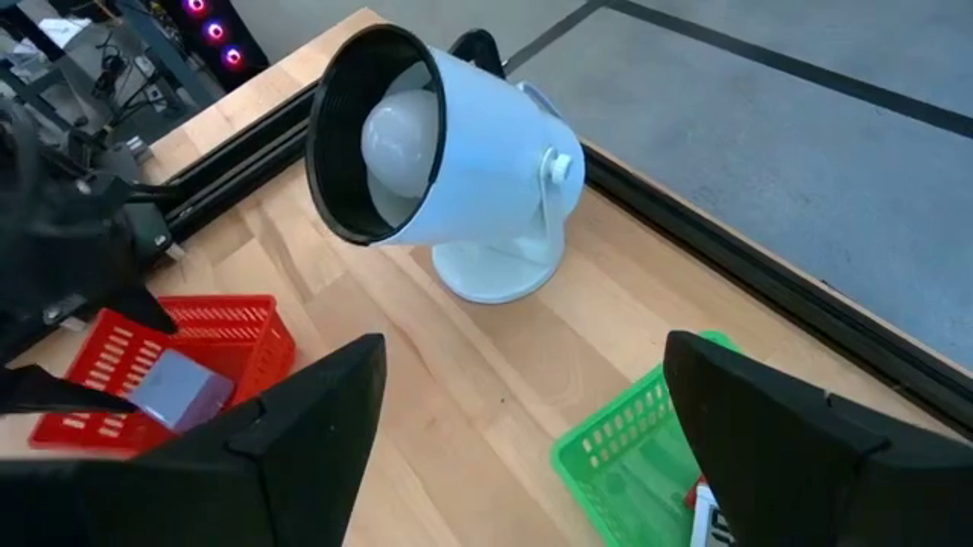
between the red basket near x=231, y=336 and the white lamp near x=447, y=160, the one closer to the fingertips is the white lamp.
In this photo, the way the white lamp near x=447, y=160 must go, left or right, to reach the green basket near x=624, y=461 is right.
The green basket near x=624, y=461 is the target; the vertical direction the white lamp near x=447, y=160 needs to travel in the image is down.
